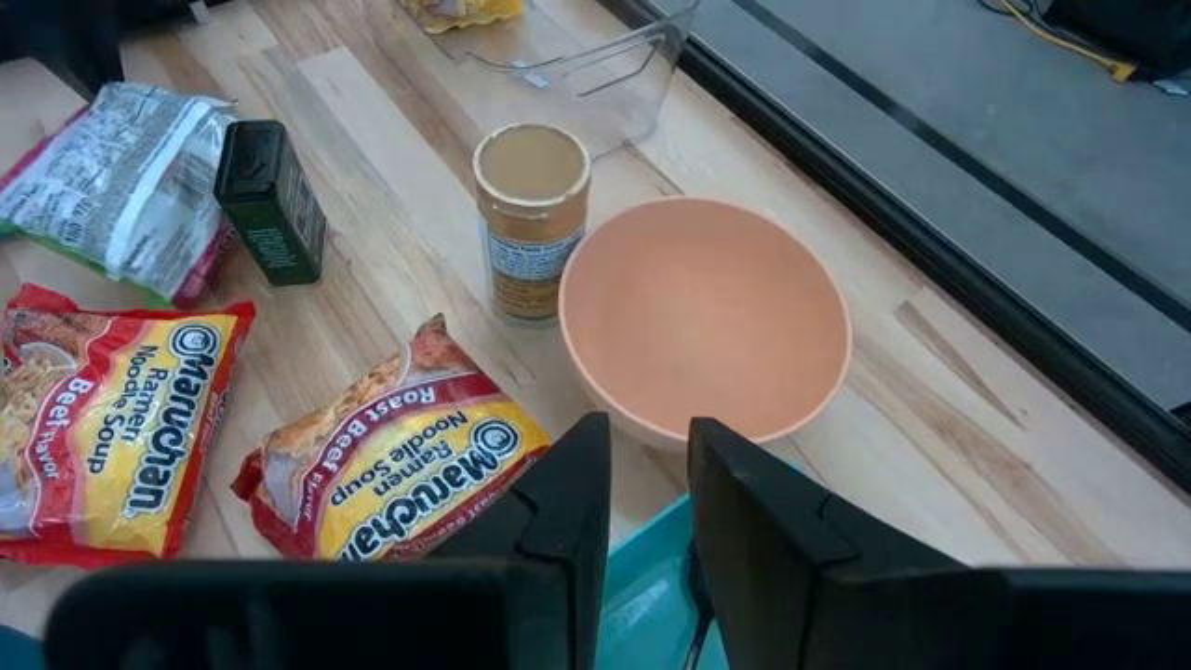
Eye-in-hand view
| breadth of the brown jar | 5.1 centimetres |
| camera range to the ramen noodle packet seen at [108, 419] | 28.1 centimetres |
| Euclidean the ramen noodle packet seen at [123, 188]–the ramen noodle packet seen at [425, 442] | 22.3 centimetres |
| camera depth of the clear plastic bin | 36.5 centimetres |
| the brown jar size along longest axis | 11.3 centimetres |
